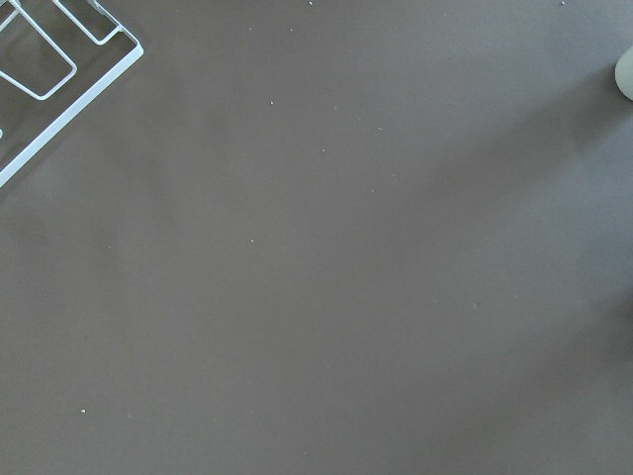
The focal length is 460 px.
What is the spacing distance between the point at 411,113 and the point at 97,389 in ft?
1.232

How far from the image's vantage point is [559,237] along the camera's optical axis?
0.439 meters

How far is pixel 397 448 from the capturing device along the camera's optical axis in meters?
0.402

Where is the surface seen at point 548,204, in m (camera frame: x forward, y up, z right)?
(0.442, 0.034, 0.223)

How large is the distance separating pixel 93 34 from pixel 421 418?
459 millimetres

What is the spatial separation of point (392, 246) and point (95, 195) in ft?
0.886

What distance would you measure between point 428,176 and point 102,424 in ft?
1.183

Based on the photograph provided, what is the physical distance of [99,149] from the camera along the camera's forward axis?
1.356 ft

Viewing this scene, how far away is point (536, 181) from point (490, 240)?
77 millimetres

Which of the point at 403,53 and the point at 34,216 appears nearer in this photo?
the point at 34,216

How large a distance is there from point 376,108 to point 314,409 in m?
0.282

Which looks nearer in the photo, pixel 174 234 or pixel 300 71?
pixel 174 234

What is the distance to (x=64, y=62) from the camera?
1.376ft

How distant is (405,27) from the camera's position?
1.489 ft

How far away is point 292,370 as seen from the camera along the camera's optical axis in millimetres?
403

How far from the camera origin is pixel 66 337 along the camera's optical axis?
0.391 metres

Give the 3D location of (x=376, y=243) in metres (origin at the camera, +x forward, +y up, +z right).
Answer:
(0.423, -0.003, 0.055)

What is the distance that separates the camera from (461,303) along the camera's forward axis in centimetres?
42.3

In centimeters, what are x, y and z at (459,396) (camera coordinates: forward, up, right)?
(41.2, -14.0, 12.8)

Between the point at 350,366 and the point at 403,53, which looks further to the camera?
the point at 403,53

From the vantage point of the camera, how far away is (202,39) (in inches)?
17.10
